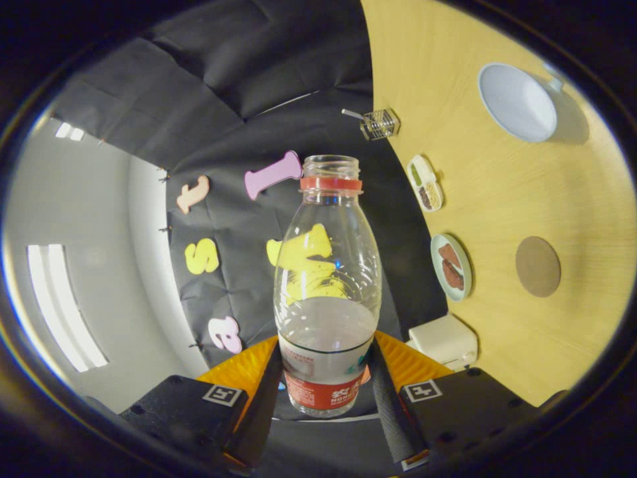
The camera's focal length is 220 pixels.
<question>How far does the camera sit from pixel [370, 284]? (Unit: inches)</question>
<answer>Roughly 3.9 inches.</answer>
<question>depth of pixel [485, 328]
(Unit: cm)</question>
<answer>Somewhere near 32.7 centimetres.</answer>
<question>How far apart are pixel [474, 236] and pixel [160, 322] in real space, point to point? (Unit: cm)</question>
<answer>roughly 202.2 centimetres</answer>
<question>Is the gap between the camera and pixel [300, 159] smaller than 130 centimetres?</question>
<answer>Yes.</answer>
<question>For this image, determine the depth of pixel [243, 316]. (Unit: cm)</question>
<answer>It's about 95.8 centimetres away.</answer>
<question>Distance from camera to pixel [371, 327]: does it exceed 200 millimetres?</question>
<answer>No.</answer>
